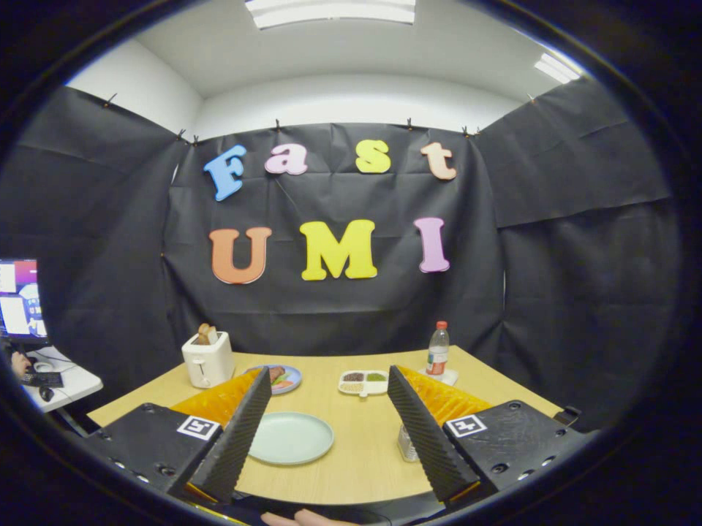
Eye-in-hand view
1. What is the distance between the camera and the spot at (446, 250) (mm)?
Depth: 1108 millimeters.
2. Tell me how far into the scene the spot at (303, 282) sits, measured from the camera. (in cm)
Somewhere near 105.2 centimeters.
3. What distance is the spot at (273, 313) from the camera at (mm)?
Approximately 1019 millimeters.
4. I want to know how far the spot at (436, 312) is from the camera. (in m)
Close to 1.105 meters.
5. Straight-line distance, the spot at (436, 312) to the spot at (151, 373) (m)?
I get 1.439 meters.
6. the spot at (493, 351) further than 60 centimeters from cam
yes
